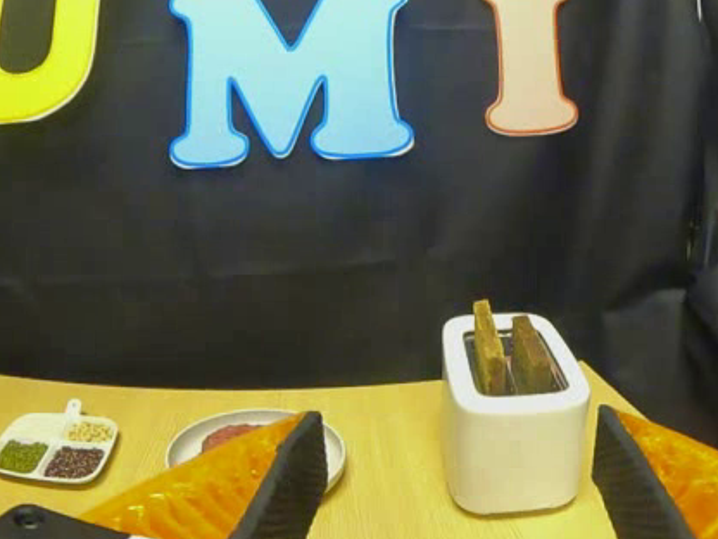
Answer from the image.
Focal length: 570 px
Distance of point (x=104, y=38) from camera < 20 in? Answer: no
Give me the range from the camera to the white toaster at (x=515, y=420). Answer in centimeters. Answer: 42.5 cm
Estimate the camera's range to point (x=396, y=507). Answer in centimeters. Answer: 50.9 cm
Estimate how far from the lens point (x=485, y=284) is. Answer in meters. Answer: 0.922 m
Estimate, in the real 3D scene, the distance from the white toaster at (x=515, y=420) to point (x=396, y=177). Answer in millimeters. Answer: 523 mm
